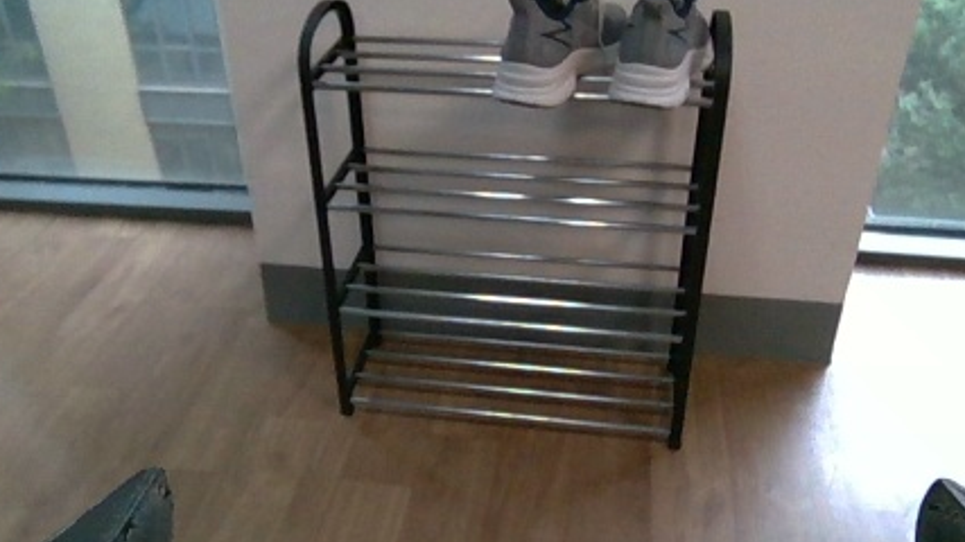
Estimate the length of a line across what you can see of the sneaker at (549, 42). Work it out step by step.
Actual size ≈ 11.3 cm
Edges: (507, 34), (607, 53)
Apparent size = √((607 − 507)² + (53 − 34)²) = 102 px
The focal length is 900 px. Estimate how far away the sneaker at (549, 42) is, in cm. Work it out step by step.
Distance = focal length × actual size ÷ apparent size = 900 × 11.3 ÷ 102 = 99.7 cm
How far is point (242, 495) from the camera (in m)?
1.12
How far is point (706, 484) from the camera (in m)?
1.12
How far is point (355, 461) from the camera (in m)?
1.17
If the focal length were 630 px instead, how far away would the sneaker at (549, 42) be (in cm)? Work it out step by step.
Distance = focal length × actual size ÷ apparent size = 630 × 11.3 ÷ 102 = 69.8 cm
